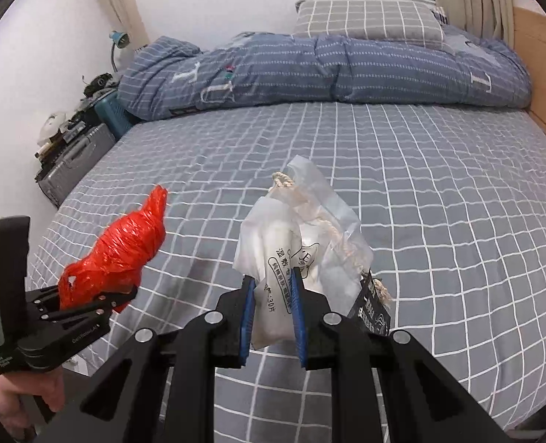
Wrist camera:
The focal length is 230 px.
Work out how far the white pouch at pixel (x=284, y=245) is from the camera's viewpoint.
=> 4.5 inches, roughly.
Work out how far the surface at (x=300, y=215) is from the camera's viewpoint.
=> 5.3 inches, roughly.
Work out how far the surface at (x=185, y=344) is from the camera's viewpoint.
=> 2.4 inches, roughly.
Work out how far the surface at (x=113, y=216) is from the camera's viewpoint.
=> 17.9 inches, roughly.
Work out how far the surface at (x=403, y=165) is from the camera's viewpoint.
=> 15.0 inches, roughly.
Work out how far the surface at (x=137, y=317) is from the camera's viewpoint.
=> 10.6 inches, roughly.
